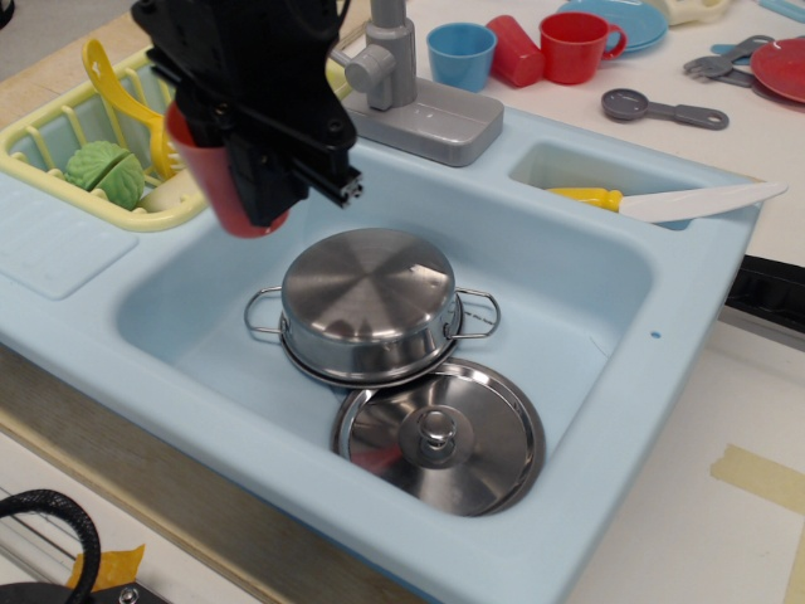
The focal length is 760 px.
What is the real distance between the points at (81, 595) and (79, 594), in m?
0.001
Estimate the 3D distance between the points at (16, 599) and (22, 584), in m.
0.005
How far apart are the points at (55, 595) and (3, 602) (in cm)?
1.8
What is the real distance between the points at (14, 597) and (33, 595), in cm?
0.6
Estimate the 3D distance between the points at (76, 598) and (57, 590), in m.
0.008
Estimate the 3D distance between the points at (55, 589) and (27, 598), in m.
0.009
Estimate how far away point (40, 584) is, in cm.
26.6
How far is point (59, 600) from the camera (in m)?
0.262
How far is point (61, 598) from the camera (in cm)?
26.3
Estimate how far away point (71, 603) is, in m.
0.262
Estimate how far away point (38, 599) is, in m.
0.263
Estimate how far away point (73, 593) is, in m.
0.264
